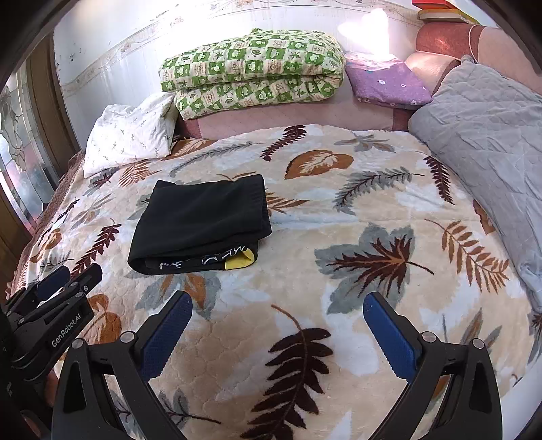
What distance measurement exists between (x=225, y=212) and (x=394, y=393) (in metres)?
0.27

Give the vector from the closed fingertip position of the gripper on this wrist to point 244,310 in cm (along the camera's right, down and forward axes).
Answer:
(-3.5, 4.6, 8.0)

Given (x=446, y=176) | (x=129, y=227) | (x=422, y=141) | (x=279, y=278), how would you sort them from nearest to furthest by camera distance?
(x=279, y=278), (x=129, y=227), (x=446, y=176), (x=422, y=141)

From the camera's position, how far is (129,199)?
0.40 m

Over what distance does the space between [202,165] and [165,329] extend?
1.488 ft

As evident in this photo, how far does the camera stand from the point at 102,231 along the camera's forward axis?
31.6 cm

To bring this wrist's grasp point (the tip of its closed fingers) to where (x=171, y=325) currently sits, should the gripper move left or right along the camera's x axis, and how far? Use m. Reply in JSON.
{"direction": "left", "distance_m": 0.052}

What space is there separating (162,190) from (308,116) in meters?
0.47

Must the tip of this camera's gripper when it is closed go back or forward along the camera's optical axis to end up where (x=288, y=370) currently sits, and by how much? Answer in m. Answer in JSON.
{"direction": "forward", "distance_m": 0.030}

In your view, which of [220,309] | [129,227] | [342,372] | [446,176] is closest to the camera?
[342,372]

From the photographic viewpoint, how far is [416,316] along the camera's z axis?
173 mm

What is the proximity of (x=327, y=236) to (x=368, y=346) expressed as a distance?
0.498 feet

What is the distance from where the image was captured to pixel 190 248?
22.3 centimetres

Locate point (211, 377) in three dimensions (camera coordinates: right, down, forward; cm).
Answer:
(-6.1, 13.7, 15.6)

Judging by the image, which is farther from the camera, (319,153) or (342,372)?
(319,153)

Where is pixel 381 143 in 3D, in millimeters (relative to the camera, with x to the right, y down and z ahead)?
(290, -249, 486)

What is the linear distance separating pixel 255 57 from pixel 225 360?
1.888 feet

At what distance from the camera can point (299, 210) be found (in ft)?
1.04

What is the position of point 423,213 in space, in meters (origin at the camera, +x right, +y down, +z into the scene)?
(0.243, -0.032, 0.282)

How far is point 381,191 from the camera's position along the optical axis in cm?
33.2

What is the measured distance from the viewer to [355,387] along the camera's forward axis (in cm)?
13.9

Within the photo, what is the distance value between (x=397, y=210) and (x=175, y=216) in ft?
1.09

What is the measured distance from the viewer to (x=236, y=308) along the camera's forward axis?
212 mm

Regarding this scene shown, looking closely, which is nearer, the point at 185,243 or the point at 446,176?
the point at 185,243

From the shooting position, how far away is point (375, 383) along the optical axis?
137mm

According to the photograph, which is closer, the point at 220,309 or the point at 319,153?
the point at 220,309

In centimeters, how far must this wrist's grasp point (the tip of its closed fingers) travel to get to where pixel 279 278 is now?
10.8
